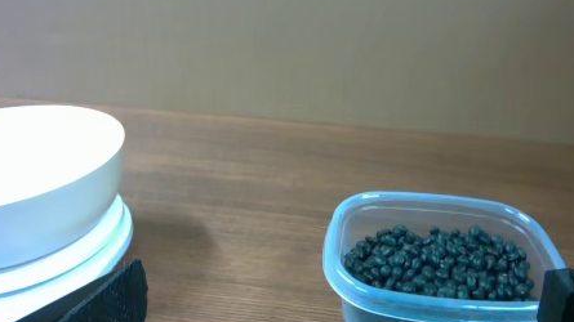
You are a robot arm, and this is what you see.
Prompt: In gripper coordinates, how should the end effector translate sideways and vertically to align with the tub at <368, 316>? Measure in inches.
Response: 0.4 in right / 5.4 in down

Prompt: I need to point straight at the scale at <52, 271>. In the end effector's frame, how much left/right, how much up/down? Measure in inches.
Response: 8.3 in left / 5.4 in down

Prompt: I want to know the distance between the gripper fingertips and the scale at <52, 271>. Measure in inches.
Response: 11.6 in

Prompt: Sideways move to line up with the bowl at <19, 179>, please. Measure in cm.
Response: 29.5 cm left

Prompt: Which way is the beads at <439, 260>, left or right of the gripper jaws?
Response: right

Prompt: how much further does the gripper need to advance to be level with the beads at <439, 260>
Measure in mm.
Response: 161 mm

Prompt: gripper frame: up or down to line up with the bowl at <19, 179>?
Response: down

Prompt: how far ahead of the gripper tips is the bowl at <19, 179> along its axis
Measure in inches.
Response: 9.6 in

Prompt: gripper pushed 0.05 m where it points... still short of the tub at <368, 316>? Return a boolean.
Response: true

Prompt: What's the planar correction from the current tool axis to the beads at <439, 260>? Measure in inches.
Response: 2.4 in right / 5.3 in down

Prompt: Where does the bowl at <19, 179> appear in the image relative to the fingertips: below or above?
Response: above

